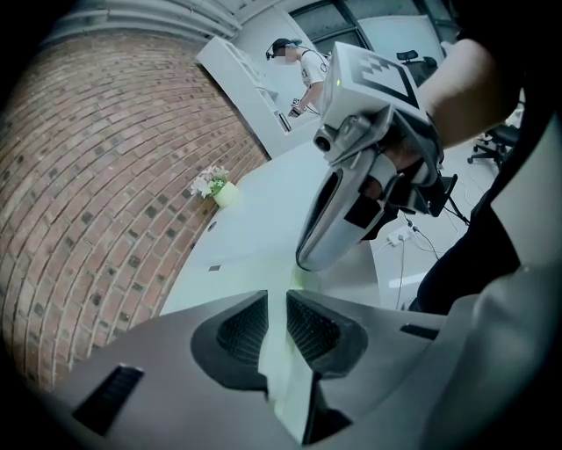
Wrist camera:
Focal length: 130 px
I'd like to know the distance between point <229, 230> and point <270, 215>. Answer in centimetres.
16.3 centimetres

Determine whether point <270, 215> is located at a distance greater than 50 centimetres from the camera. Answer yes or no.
no

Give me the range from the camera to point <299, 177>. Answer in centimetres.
40.8 centimetres

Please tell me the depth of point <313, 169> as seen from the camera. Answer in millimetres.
395 millimetres

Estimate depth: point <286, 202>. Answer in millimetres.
347 millimetres

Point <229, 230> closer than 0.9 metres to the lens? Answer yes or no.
yes

